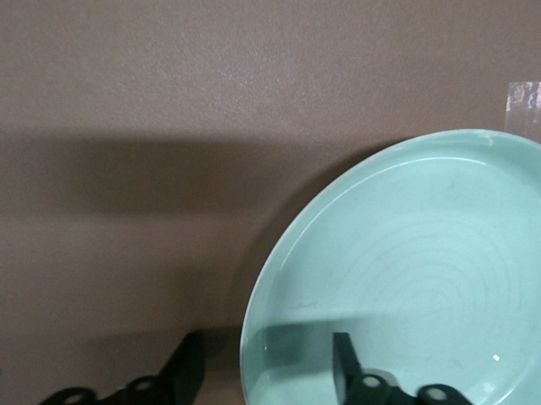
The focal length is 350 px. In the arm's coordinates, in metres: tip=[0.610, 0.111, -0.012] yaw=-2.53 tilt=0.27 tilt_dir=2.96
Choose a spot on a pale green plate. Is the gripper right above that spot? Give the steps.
Pale green plate: pixel (428, 269)
Going straight down, the gripper lands at: (267, 349)
Error right in the picture ≈ 0.079 m
Error up in the picture ≈ 0.034 m
Picture right, in the arm's axes = (cos(yaw), sin(yaw)) = (cos(-2.53), sin(-2.53)) = (-0.819, -0.574)
Picture up, in the arm's axes = (-sin(yaw), cos(yaw)) = (0.574, -0.819)
Move = error right × picture right + error up × picture up = 0.079 × (-0.819, -0.574) + 0.034 × (0.574, -0.819) = (-0.045, -0.073) m
Target = tip + move = (0.610, 0.111) + (-0.045, -0.073) = (0.565, 0.038) m
Distance to move = √((-0.045)² + (-0.073)²) = 0.086 m
Lined up (within 0.02 m)? 0.086 ≥ 0.02, so no
